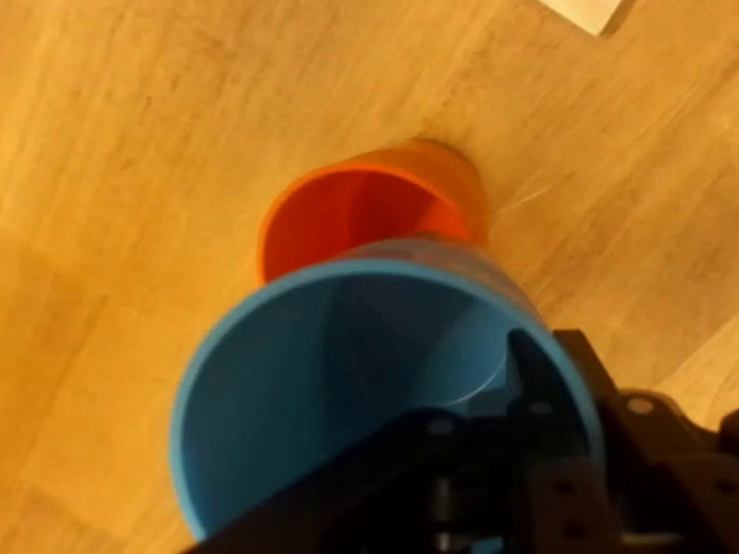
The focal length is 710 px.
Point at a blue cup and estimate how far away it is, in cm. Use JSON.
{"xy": [365, 339], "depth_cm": 20.7}
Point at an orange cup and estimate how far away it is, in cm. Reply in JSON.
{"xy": [400, 205], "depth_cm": 28.9}
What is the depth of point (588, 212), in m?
0.294
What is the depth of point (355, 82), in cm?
29.0
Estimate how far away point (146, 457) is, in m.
0.403
